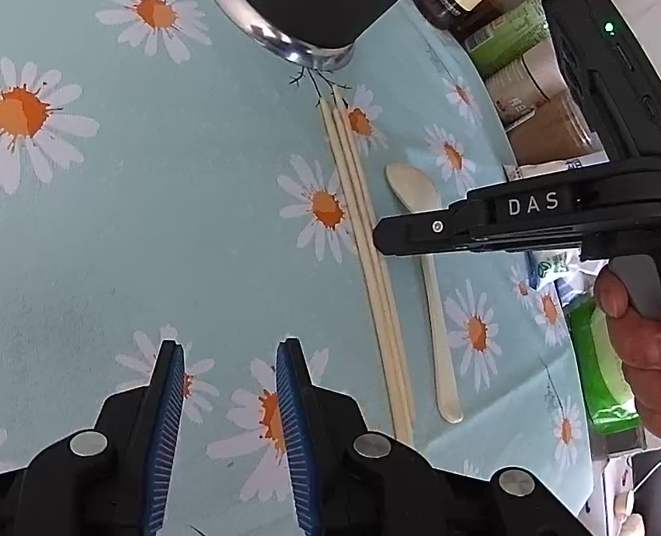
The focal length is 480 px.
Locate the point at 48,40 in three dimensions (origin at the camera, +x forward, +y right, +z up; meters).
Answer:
(0.162, -0.117, 0.098)

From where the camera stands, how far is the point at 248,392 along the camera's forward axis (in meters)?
0.179

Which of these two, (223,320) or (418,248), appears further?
(418,248)

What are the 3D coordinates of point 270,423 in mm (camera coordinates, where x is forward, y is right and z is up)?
(181, -22, -61)

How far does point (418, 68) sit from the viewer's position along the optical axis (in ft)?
1.214

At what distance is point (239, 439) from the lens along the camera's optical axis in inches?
6.69

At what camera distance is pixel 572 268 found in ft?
1.264

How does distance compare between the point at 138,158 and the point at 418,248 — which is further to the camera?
the point at 418,248

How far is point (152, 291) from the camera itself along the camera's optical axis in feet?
0.540

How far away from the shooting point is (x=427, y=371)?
0.829 ft

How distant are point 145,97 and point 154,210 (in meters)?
0.055

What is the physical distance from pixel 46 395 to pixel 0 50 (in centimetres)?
13.9

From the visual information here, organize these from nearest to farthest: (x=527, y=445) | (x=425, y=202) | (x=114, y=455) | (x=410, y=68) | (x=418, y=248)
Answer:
(x=114, y=455)
(x=418, y=248)
(x=425, y=202)
(x=527, y=445)
(x=410, y=68)

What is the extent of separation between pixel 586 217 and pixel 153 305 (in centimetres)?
15.8

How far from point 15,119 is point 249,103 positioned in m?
0.117

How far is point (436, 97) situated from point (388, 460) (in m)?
0.350

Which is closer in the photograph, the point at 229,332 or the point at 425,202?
the point at 229,332

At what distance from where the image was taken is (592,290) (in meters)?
0.407

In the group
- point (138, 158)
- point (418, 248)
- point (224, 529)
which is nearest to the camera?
point (224, 529)

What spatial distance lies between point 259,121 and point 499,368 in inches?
8.61

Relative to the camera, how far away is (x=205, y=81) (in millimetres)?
213

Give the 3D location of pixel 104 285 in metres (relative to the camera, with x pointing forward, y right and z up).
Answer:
(0.153, -0.078, -0.007)

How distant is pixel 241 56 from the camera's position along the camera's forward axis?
23.6 centimetres
